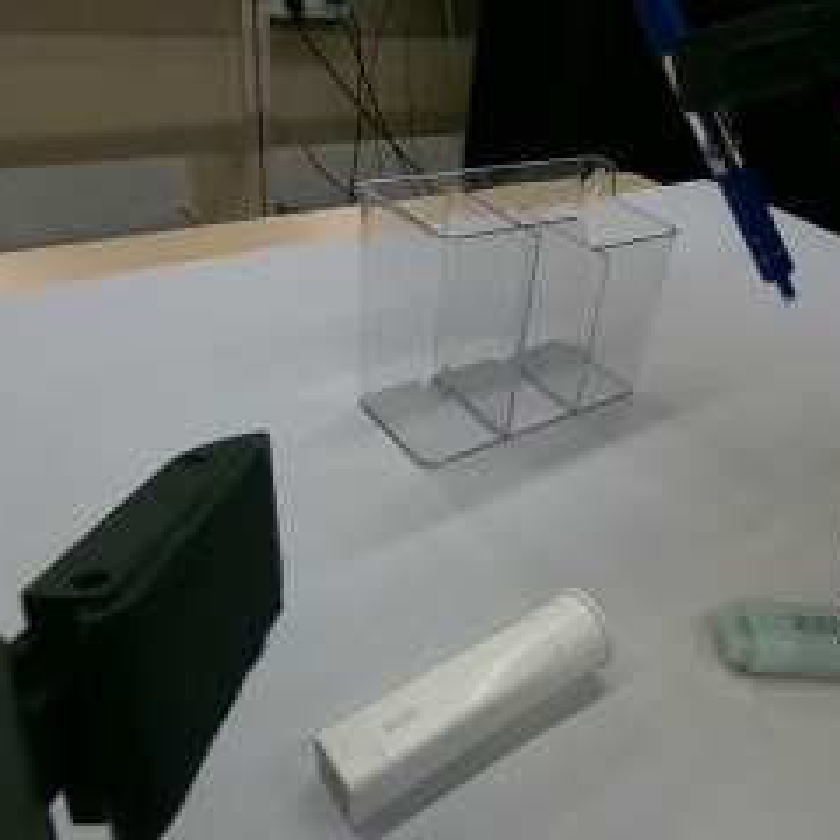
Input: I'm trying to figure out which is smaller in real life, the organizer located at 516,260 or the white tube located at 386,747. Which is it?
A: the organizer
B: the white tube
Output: B: the white tube
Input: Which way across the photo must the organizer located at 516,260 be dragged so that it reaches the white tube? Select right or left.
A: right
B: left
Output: B: left
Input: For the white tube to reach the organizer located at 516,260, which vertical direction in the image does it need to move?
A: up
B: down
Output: A: up
